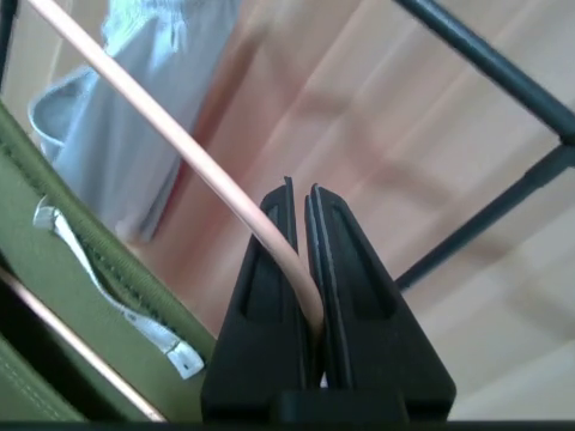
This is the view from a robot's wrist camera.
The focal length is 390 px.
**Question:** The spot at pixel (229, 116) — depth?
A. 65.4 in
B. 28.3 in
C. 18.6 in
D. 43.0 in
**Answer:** B

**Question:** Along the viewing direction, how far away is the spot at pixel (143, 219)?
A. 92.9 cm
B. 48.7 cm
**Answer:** A

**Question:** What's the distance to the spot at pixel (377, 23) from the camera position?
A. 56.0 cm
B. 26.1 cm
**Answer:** A

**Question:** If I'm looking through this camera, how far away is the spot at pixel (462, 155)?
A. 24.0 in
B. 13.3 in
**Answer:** A

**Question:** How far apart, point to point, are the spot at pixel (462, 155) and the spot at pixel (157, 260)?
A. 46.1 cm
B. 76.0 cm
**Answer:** B

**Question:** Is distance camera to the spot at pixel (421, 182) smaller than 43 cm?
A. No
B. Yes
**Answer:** A

